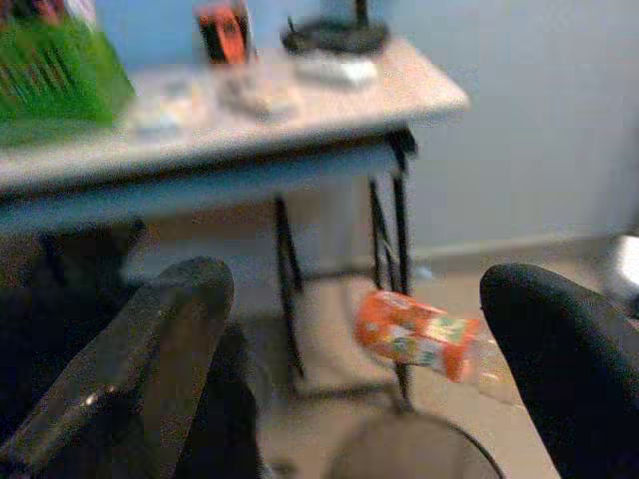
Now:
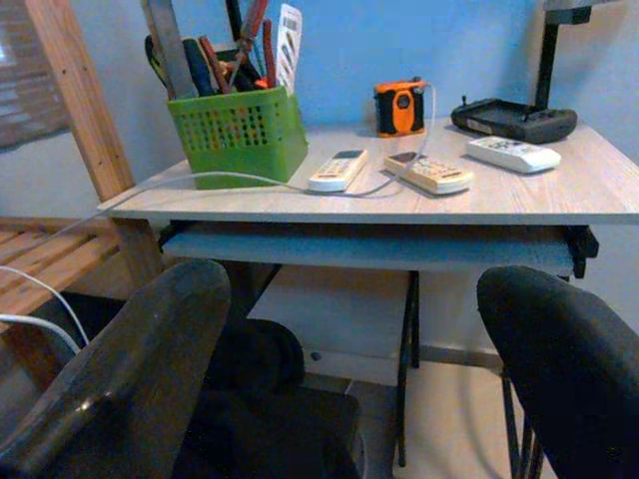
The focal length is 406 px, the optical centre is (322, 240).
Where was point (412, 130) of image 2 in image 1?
[243, 56]
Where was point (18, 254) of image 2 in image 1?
out of view
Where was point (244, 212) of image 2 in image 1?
[67, 168]
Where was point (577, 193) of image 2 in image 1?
[392, 98]
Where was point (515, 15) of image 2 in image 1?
out of view
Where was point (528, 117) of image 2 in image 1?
[348, 31]
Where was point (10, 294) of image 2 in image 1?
out of view
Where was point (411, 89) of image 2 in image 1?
[235, 14]
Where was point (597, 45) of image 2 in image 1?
out of view
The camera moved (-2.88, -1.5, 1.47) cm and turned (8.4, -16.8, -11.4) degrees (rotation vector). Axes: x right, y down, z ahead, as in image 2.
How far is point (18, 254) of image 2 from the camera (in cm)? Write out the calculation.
Same point in image 1: out of view, so can't triangulate
Estimated depth ~ 64.3 cm
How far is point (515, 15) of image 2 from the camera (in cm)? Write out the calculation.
Same point in image 1: out of view, so can't triangulate
Estimated depth ~ 64.8 cm
